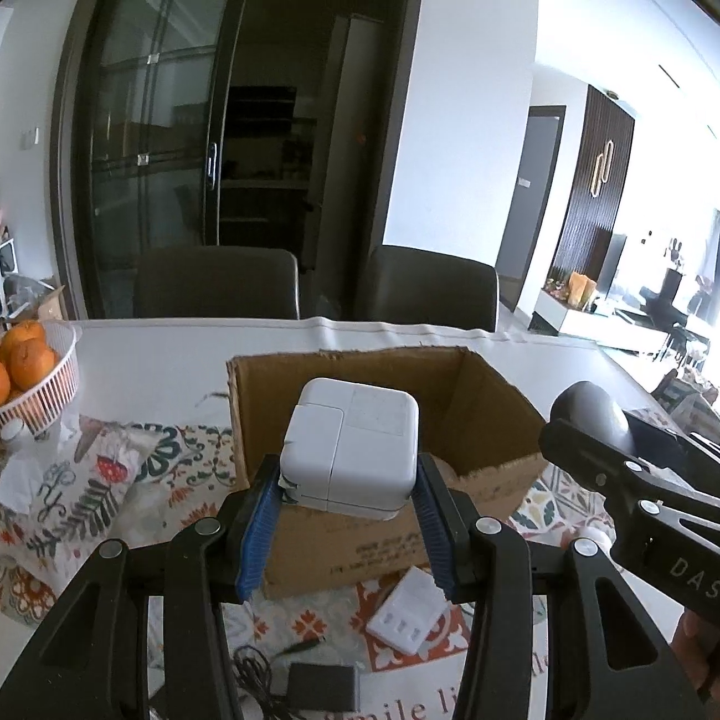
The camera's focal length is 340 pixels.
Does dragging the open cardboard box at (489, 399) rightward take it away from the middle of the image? yes
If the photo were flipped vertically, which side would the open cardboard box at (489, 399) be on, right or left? right
